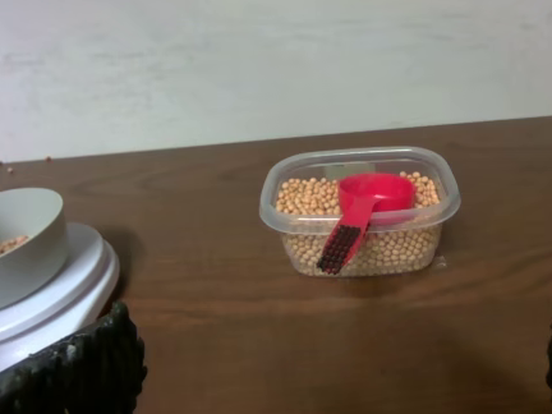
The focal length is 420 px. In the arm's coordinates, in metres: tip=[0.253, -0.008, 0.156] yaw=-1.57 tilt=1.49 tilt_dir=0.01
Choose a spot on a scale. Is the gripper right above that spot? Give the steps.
Scale: at (53, 304)
Where the gripper would land: below the image
Offset right in the image ≈ -0.221 m
Offset up in the image ≈ 0.155 m
Image right, in the arm's axes = (cos(yaw), sin(yaw)) = (cos(-1.57), sin(-1.57)) = (0.001, -1.000)
Image up, in the arm's axes = (-sin(yaw), cos(yaw)) = (1.000, 0.001)
Move = offset right × image right + offset up × image up = -0.221 × (0.001, -1.000) + 0.155 × (1.000, 0.001) = (0.155, 0.221) m
Goal = tip + move = (0.253, -0.008) + (0.155, 0.221) = (0.408, 0.213) m
Length of the move = √(0.155² + 0.221²) = 0.270 m
Lined up (within 0.02 m)? 0.270 ≥ 0.02, so no
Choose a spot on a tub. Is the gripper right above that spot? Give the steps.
Tub: at (283, 219)
Where the gripper would land: below the image
Offset right in the image ≈ -0.049 m
Offset up in the image ≈ 0.194 m
Image right, in the arm's axes = (cos(yaw), sin(yaw)) = (cos(-1.57), sin(-1.57)) = (0.001, -1.000)
Image up, in the arm's axes = (-sin(yaw), cos(yaw)) = (1.000, 0.001)
Move = offset right × image right + offset up × image up = -0.049 × (0.001, -1.000) + 0.194 × (1.000, 0.001) = (0.194, 0.049) m
Goal = tip + move = (0.253, -0.008) + (0.194, 0.049) = (0.447, 0.041) m
Length of the move = √(0.194² + 0.049²) = 0.200 m
Lined up (within 0.02 m)? 0.200 ≥ 0.02, so no
